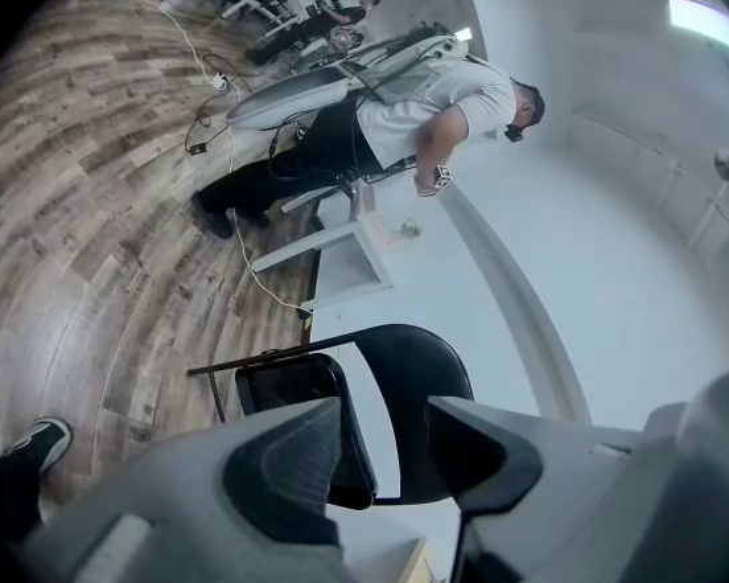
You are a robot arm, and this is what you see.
**Given the spot at 367,413 and the spot at 519,373, return the one farther from the camera.**
The spot at 367,413 is more distant.

**What's the depth to the spot at 258,267 in mm?**
Looks like 1197 mm.

**distance the spot at 367,413 and the spot at 349,292
(Unit: mm)**
Straight line: 822 mm.

**How far away does the spot at 349,292 sit from the point where this was shot in mm?**
Looks like 1460 mm.

**Determine whether the spot at 427,282 or the spot at 536,373 is closer to the camera.**
The spot at 536,373 is closer.

**Report the point-to-point distance between the spot at 536,373 and the spot at 258,267. (Unit: mm)**
Roughly 1678 mm.

**What is the depth value of the spot at 464,294 in mm?**
I'd say 1147 mm.

**The spot at 427,282 and the spot at 464,294: distance in mm?**
My estimate is 264 mm.

